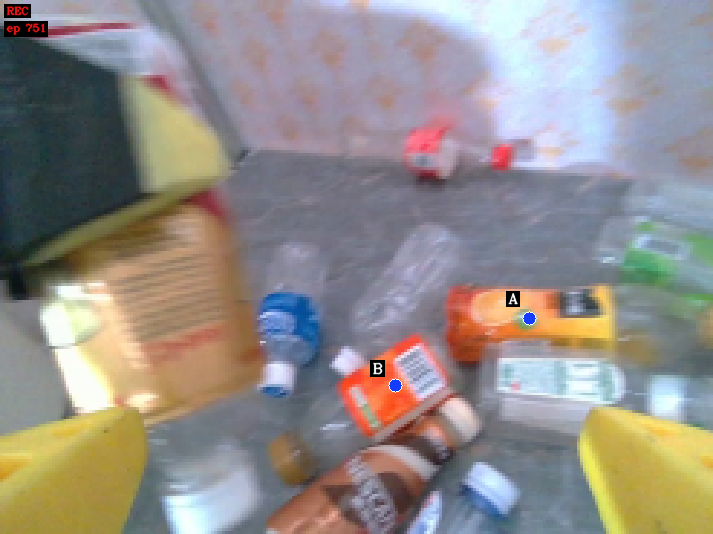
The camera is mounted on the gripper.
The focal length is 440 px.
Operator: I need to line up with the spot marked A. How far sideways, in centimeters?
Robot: 12.8 centimeters right
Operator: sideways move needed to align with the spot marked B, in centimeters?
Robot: 2.6 centimeters right
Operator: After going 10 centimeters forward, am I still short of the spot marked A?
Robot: yes
